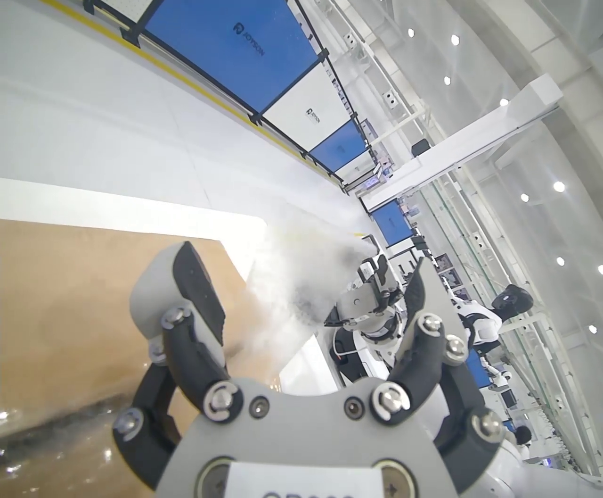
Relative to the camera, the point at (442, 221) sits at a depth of 6.85m.
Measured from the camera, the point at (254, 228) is 0.62m away.
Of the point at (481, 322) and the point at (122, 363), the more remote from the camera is the point at (481, 322).
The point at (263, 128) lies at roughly 3.02m from the camera.
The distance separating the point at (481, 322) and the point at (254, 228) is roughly 1.63m.
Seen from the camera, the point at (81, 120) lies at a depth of 0.98m.
